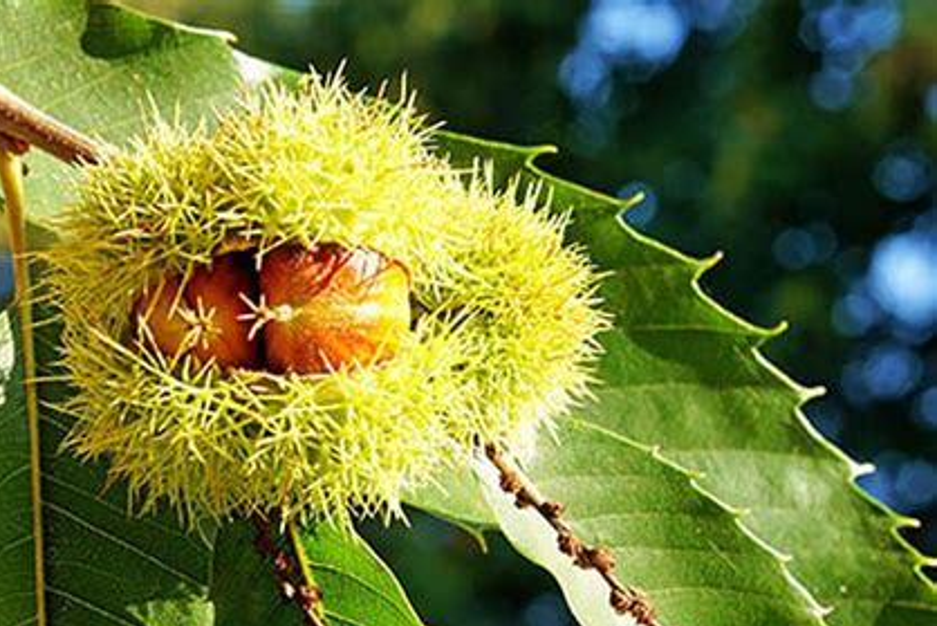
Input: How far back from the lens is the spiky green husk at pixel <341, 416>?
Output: 42.0 cm
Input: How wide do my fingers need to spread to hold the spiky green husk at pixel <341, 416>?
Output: 8.2 cm
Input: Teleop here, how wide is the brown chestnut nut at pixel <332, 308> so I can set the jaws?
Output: 2.3 cm
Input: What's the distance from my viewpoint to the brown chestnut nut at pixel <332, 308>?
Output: 42.3 cm
